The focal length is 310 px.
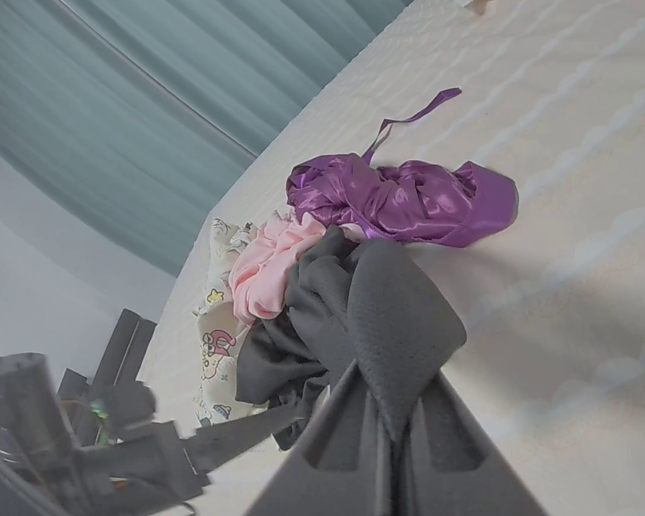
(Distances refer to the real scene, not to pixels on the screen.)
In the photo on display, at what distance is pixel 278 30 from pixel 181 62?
567mm

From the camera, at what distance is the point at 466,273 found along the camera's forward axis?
228 mm

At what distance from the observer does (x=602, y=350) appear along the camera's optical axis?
12.6 centimetres

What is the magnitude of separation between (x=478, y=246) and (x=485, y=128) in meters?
0.141

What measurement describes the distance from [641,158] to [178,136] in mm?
2070

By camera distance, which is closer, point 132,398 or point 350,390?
point 350,390

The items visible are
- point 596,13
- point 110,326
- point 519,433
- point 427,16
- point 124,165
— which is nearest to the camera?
point 519,433

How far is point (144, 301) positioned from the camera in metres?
2.565

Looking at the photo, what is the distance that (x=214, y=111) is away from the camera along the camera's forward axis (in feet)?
5.279

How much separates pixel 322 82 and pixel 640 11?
1485mm

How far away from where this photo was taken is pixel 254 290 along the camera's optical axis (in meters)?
0.320

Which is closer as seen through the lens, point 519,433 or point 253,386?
point 519,433

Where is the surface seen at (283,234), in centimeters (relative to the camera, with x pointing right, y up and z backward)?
(-4.3, 2.5, -34.0)

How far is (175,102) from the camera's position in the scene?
158.0 cm

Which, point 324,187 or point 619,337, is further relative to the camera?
point 324,187

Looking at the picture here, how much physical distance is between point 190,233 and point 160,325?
1292 mm

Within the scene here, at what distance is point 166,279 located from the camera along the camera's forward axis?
2.769 meters

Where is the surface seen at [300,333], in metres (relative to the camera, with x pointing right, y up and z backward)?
(-0.020, -0.066, -0.277)

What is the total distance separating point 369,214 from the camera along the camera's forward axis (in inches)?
11.22

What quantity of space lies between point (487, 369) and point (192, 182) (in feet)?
7.072

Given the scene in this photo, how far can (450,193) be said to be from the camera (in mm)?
229

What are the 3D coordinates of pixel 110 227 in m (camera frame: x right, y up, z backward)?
(-1.820, 0.181, -2.453)

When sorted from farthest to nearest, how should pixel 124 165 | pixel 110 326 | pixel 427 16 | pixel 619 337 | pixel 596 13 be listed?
1. pixel 110 326
2. pixel 124 165
3. pixel 427 16
4. pixel 596 13
5. pixel 619 337
